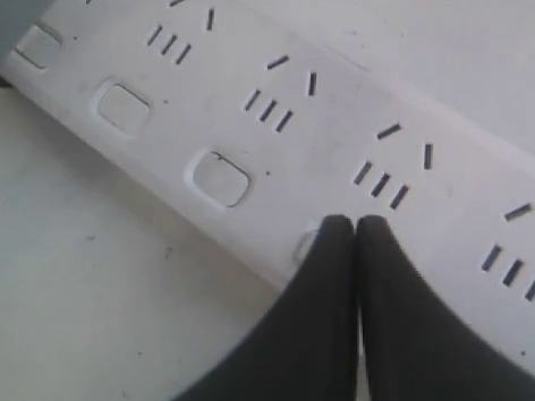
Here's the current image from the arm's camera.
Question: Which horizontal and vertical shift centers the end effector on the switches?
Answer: 3.5 cm left, then 0.2 cm up

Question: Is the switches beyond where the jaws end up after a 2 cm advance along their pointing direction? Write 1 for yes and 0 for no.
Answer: 1

